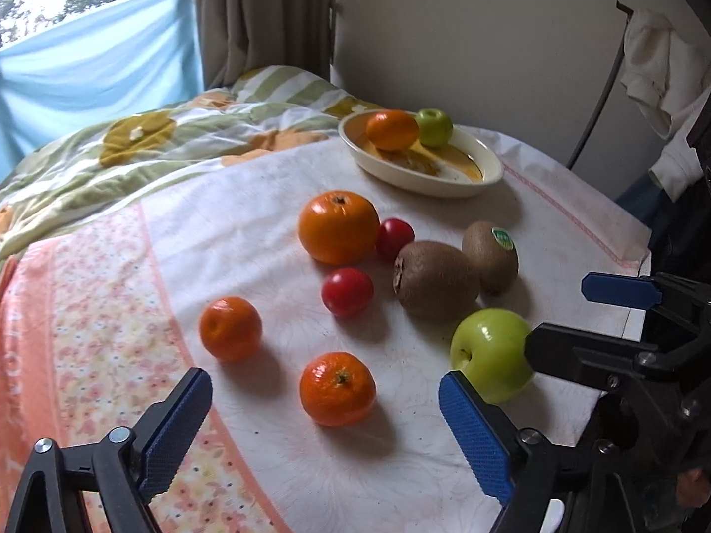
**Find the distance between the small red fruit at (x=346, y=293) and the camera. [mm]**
Depth: 181 millimeters.

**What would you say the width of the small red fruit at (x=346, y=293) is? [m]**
0.033 meters

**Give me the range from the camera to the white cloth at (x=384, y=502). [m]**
Roughly 0.126 meters from the viewpoint.

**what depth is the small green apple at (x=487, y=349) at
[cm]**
The depth is 14.0 centimeters.

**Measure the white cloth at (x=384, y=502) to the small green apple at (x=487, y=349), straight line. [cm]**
Estimated: 9.5 centimeters.

